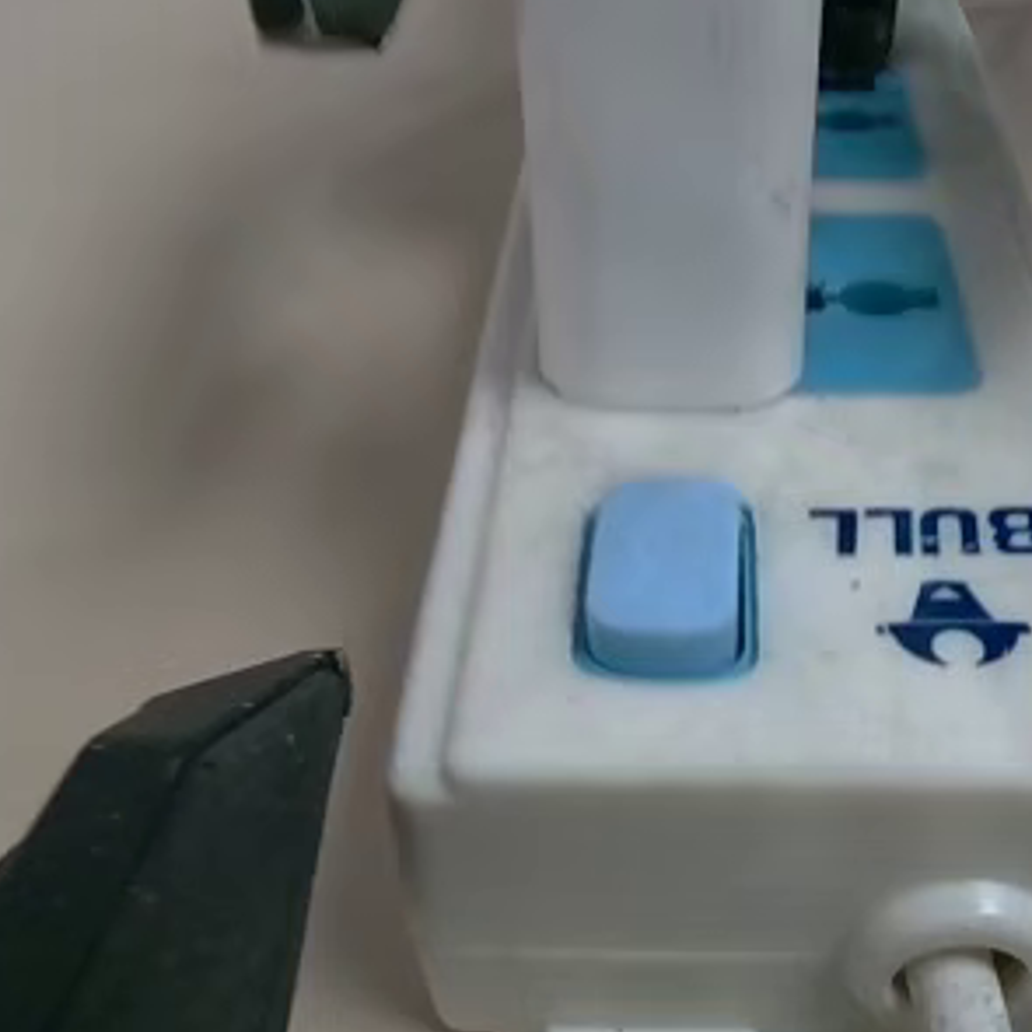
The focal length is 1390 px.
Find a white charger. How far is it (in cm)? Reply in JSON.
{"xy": [662, 68], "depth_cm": 10.3}
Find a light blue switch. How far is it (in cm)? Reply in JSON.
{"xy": [662, 578], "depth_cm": 10.3}
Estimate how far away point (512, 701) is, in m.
0.10
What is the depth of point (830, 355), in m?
0.13
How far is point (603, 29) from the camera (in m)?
0.10
